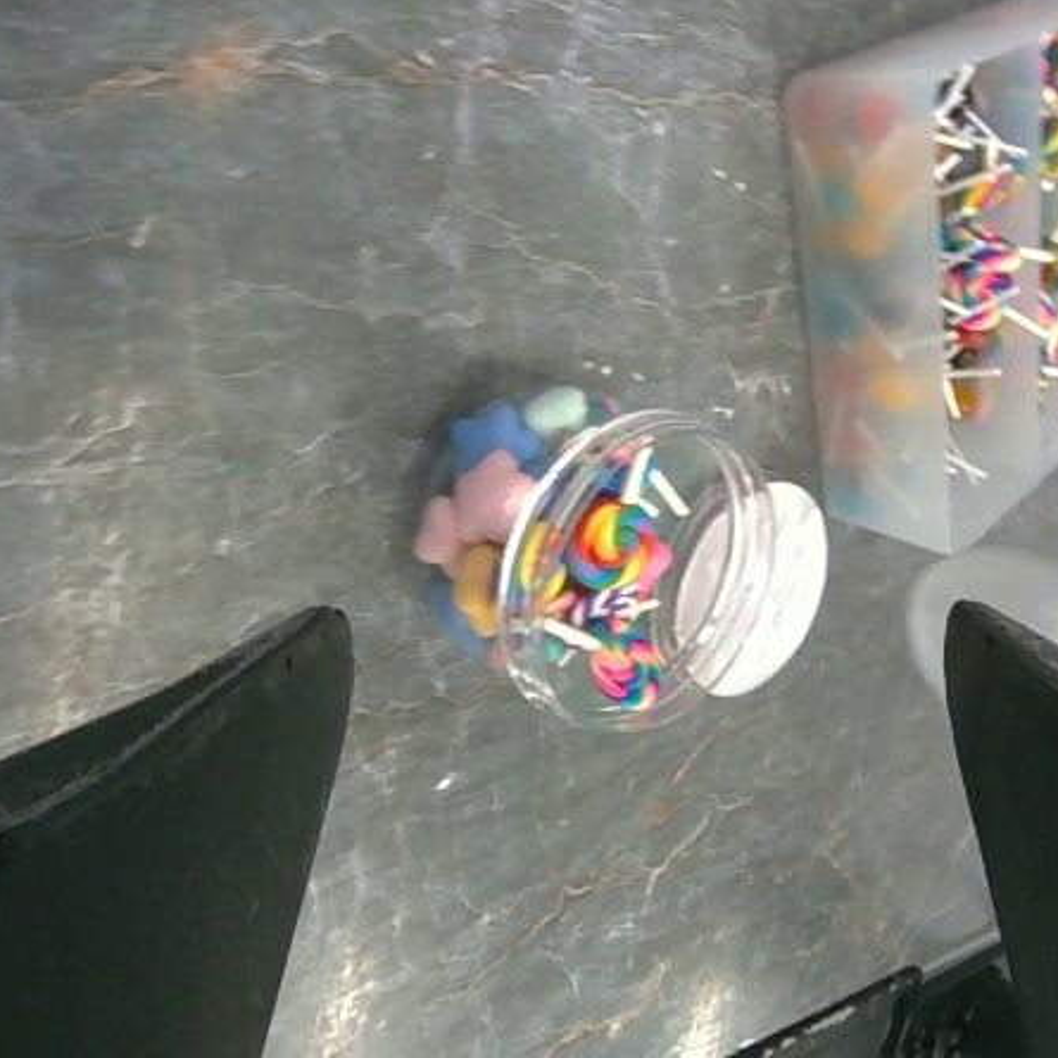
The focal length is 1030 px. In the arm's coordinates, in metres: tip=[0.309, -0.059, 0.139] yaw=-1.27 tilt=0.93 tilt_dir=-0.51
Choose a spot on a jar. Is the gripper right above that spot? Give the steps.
Jar: pixel (621, 552)
Where the gripper would land: (256, 455)
Gap right in the image ≈ 0.071 m
Gap up in the image ≈ -0.030 m
Image right, in the arm's axes = (cos(yaw), sin(yaw)) = (cos(-1.27), sin(-1.27)) = (0.296, -0.955)
Image up, in the arm's axes = (-sin(yaw), cos(yaw)) = (0.955, 0.296)
Move = gap right × image right + gap up × image up = 0.071 × (0.296, -0.955) + (-0.030) × (0.955, 0.296) = (-0.008, -0.077) m
Target = tip + move = (0.309, -0.059) + (-0.008, -0.077) = (0.301, -0.136) m
Distance to move = √((-0.008)² + (-0.077)²) = 0.077 m
Lined up (within 0.02 m)? 0.077 ≥ 0.02, so no
